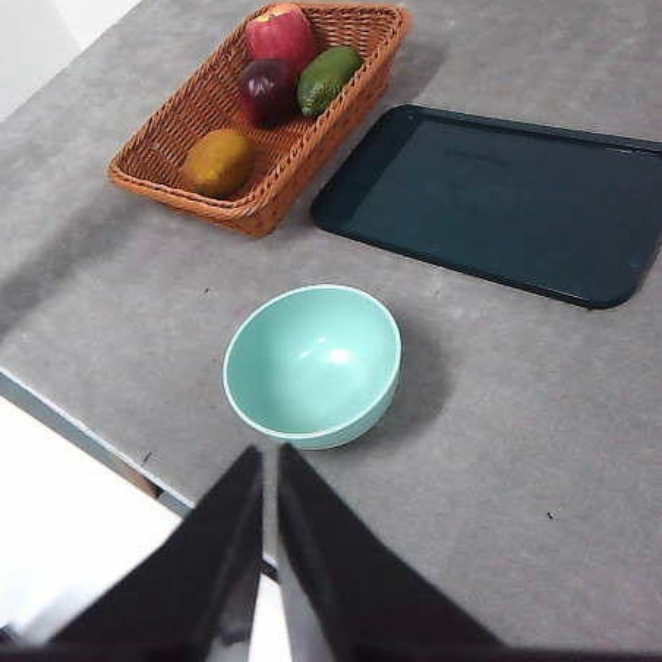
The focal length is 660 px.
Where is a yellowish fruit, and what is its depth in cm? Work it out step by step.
Location: (218, 163)
Edges: (189, 149), (247, 178)
Size in pixels = sqrt((247 - 189)**2 + (178 - 149)**2) = 65 px
Physical size ~ 6.1 cm
Distance = focal length * physical size / size in pixels = 660 * 6.1 / 65 = 61.9 cm
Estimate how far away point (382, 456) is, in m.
0.433
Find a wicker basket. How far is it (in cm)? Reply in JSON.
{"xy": [169, 160], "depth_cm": 67.0}
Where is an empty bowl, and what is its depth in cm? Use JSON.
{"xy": [314, 366], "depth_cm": 48.0}
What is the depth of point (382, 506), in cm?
41.3
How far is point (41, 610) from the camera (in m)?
0.440
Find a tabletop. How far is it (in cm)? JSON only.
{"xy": [548, 399], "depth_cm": 42.1}
